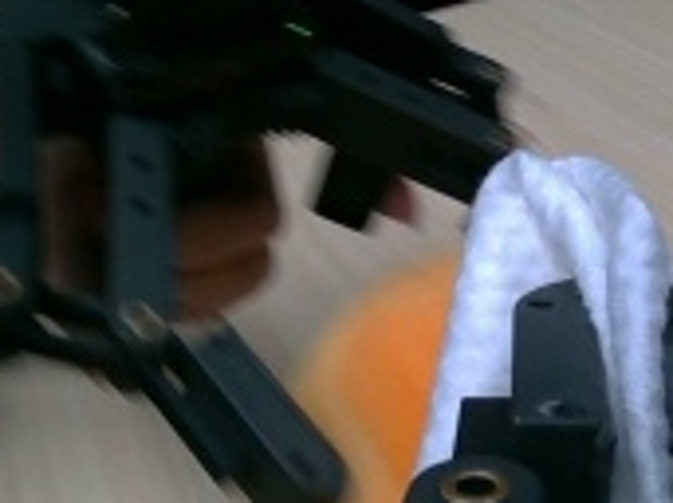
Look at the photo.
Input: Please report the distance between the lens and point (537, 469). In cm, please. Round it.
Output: 7
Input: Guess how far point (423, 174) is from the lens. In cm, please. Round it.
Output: 20
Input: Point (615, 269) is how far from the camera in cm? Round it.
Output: 10
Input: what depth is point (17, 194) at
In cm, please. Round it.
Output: 17
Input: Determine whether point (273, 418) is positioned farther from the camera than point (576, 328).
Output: Yes.
